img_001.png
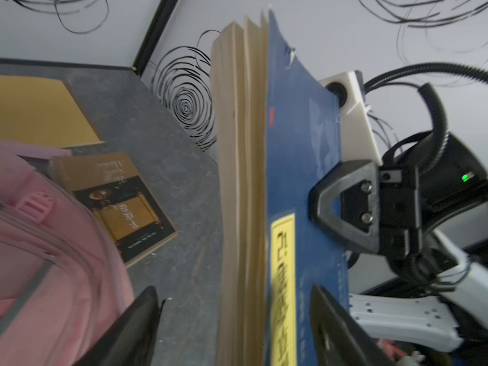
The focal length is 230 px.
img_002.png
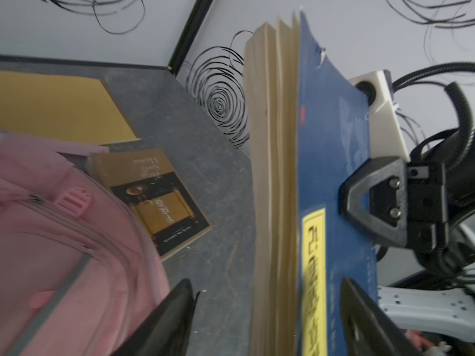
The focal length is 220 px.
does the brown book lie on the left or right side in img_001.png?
Left
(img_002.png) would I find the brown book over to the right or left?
Left
